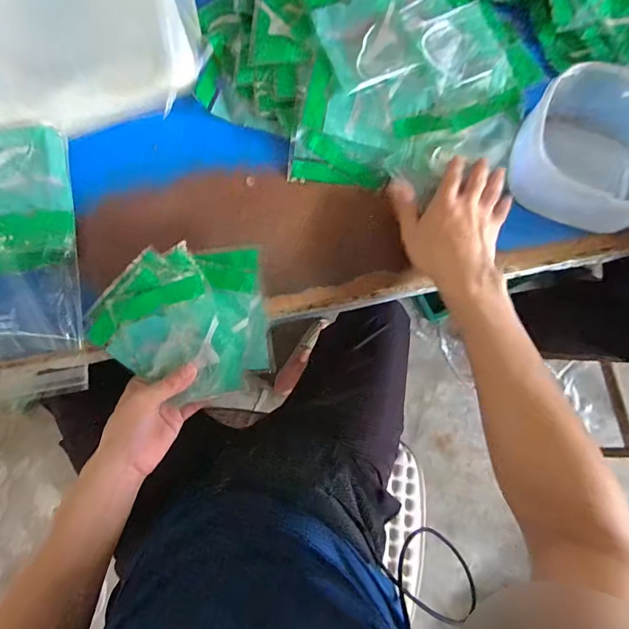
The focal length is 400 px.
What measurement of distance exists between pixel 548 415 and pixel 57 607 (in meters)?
0.459

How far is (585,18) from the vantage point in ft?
1.758

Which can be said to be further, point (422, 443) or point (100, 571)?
point (422, 443)

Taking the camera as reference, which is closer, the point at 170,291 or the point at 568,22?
the point at 170,291

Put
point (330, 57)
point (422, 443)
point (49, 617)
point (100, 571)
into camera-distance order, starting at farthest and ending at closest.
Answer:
1. point (422, 443)
2. point (330, 57)
3. point (100, 571)
4. point (49, 617)

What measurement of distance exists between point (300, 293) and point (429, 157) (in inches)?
8.84

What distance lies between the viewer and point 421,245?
1.395 feet

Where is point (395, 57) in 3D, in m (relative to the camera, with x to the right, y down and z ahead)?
(0.088, -0.297, 0.471)

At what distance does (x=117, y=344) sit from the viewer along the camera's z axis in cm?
38.7

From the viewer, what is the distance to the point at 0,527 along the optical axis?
1.003 m

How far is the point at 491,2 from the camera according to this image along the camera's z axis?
0.539 m

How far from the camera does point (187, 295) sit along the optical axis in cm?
37.9

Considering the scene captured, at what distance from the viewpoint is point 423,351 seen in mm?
1147

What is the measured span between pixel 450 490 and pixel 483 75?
38.63 inches

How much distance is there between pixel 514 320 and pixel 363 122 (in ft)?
0.900

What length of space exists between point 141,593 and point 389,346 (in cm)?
50.8

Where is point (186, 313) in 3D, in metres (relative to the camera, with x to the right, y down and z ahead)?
(-0.132, -0.001, 0.385)

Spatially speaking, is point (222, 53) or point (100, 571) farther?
point (222, 53)

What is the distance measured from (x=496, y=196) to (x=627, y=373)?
1.088 m

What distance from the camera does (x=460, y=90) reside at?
486mm

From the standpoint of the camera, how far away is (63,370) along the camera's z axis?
42.6cm

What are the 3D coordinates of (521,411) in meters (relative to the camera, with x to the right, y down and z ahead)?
(0.170, 0.082, 0.366)

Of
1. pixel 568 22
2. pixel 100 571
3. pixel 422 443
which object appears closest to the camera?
pixel 100 571
